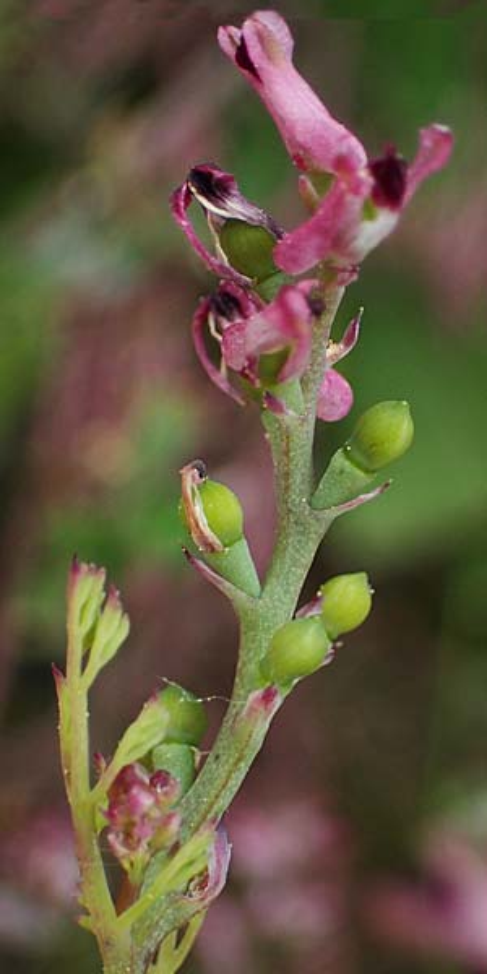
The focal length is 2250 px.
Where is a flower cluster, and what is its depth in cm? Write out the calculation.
Location: (273, 254)
Endpoints: (267, 406), (283, 20)
Apparent span = √((283 - 267)² + (406 - 20)²) = 386 px
Actual span ≈ 1.1 cm
Depth = focal length · actual span / apparent span = 2250 · 1.1 / 386 = 6.4 cm
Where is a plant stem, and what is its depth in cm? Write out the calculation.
Location: (260, 612)
Endpoints: (143, 953), (338, 291)
Apparent span = √((338 - 143)² + (953 - 291)²) = 690 px
Actual span ≈ 2.1 cm
Depth = focal length · actual span / apparent span = 2250 · 2.1 / 690 = 6.8 cm
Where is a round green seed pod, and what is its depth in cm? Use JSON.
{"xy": [380, 435], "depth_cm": 6.7}
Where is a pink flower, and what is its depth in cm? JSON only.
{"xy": [327, 153], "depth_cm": 6.5}
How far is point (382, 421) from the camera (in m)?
0.067
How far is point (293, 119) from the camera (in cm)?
6.6
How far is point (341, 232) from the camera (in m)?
0.064
